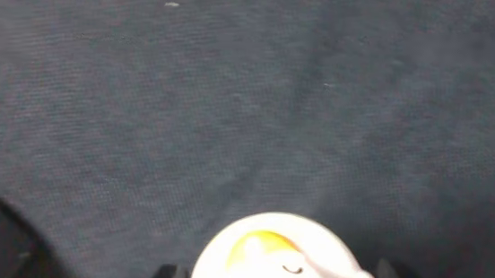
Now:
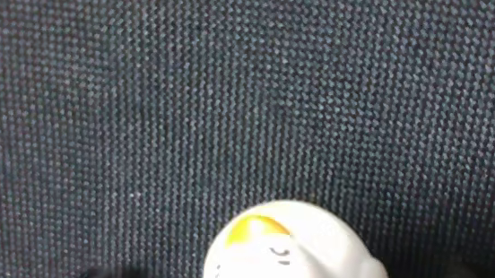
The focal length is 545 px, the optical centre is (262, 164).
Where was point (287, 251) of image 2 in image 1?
moved
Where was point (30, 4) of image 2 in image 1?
out of view
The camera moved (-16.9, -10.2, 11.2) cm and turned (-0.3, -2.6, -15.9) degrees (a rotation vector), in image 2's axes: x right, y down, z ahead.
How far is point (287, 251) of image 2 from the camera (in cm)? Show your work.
Match in image 1: it moved, so can't triangulate
Estimated depth ≈ 10.4 cm
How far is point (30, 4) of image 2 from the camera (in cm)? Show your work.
Match in image 1: out of view, so can't triangulate
Estimated depth ≈ 12.4 cm
